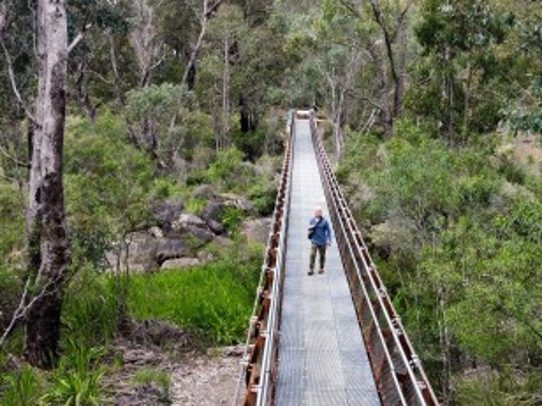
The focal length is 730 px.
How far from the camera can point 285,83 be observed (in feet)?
125

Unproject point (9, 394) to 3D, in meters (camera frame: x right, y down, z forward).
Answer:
(-3.07, 2.28, 9.27)

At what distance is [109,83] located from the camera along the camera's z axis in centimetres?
3357

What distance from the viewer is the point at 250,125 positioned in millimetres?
40527

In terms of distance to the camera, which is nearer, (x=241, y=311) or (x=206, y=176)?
(x=241, y=311)

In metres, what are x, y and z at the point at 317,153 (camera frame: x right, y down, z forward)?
(1.69, -1.77, 26.25)

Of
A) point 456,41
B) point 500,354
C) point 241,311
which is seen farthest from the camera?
point 456,41

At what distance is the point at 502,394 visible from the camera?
11.5 metres

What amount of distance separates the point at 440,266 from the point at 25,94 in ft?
44.6

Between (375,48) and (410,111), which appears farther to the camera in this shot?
(375,48)

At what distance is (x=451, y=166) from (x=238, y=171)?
15.3 meters

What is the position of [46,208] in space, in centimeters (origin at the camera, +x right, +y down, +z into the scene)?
(-295, 6, 1024)

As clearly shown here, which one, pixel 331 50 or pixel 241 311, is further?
pixel 331 50

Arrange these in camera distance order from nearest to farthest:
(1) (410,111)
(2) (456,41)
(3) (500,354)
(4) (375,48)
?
(3) (500,354)
(2) (456,41)
(1) (410,111)
(4) (375,48)

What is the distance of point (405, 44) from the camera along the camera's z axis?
25.2 metres

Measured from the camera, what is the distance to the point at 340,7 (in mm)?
23800

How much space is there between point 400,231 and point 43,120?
25.1 feet

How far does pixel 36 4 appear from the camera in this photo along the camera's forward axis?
1763 centimetres

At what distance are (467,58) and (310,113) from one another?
15.5m

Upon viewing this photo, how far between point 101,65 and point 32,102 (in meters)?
12.0

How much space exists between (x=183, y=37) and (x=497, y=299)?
30509mm

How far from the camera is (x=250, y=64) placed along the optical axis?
36536mm

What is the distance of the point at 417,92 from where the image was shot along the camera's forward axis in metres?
21.5
